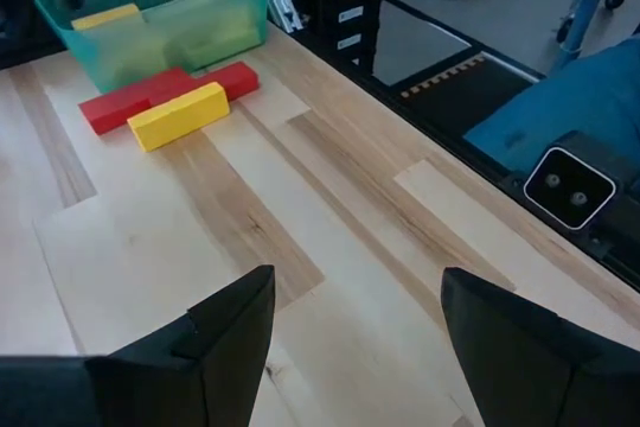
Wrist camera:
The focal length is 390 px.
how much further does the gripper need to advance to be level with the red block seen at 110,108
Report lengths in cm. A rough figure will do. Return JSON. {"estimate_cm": 22}
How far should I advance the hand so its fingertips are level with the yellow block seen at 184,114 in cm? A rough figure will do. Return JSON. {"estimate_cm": 21}
